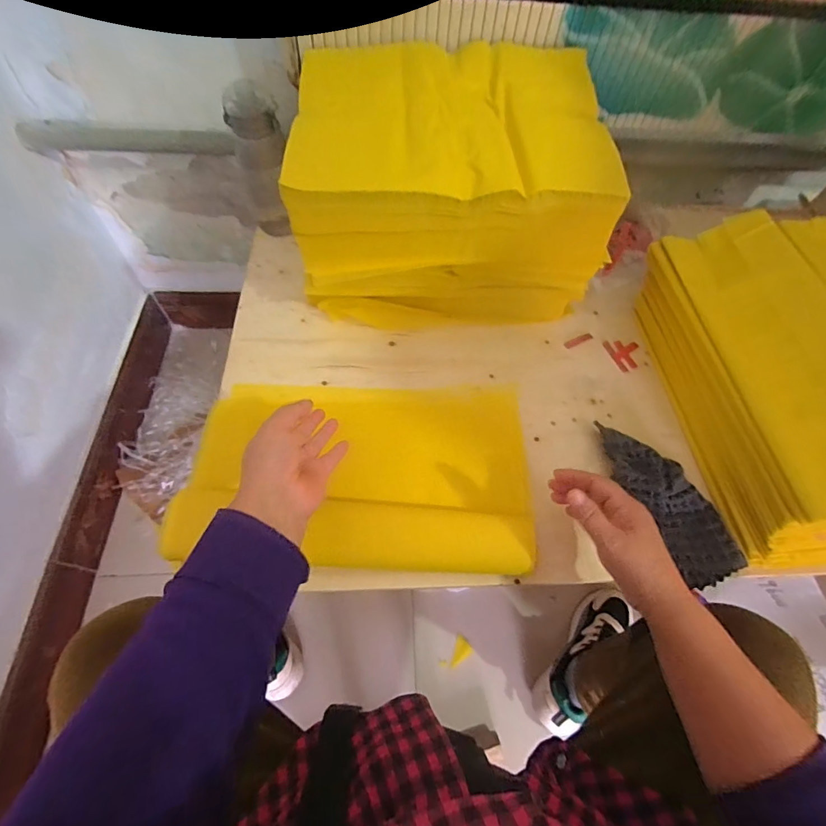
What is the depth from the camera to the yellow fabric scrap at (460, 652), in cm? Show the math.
Edges: (462, 636), (453, 668)
Physical span across the line of sight ~ 6.0 cm
Span in pixels = sqrt((462 - 453)**2 + (668 - 636)**2) = 33 px
Focal length ~ 420 px
Distance from the camera = focal length * physical span / span in pixels = 420 * 6.0 / 33 = 76.4 cm
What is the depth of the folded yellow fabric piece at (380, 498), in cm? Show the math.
Edges: (164, 512), (534, 517)
Physical span across the line of sight ~ 40.9 cm
Span in pixels = sqrt((534 - 164)**2 + (517 - 512)**2) = 370 px
Distance from the camera = focal length * physical span / span in pixels = 420 * 40.9 / 370 = 46.4 cm
